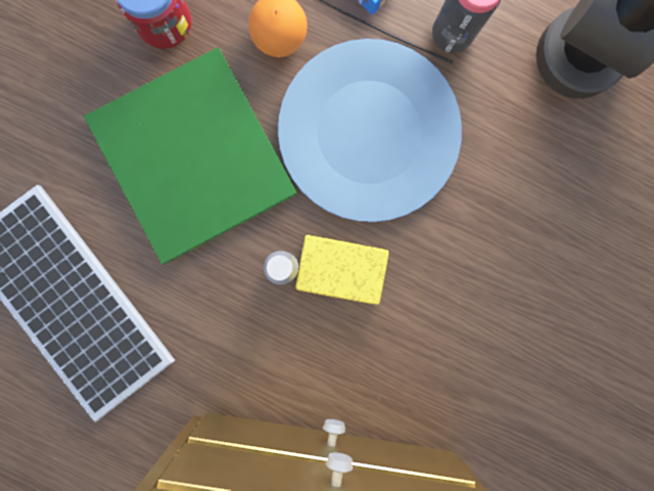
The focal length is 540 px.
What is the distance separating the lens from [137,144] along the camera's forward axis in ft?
2.375

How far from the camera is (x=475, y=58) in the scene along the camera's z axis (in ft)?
2.509

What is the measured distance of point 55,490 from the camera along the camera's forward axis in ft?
2.379

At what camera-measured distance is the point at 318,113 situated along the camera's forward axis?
75.0 cm

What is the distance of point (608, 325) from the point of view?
75.6cm

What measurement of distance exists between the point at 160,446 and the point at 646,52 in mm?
785

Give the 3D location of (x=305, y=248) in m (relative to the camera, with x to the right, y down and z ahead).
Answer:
(-0.029, 0.003, 0.715)

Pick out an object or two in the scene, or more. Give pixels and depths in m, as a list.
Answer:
- bottle (281, 267): 0.652 m
- plate (370, 130): 0.752 m
- sponge (341, 269): 0.716 m
- box (190, 155): 0.725 m

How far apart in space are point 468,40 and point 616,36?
177mm

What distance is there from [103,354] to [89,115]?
0.321 meters

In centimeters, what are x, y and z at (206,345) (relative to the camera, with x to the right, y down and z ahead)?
(-16.4, 13.6, 73.8)

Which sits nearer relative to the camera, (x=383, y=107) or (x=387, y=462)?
(x=387, y=462)

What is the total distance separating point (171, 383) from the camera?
73.5cm

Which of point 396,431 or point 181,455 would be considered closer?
point 181,455

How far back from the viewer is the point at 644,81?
771mm

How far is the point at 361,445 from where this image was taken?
2.260 ft

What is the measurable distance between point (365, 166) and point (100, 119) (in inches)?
14.29

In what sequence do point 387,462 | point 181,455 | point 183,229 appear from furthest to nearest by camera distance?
point 183,229, point 387,462, point 181,455
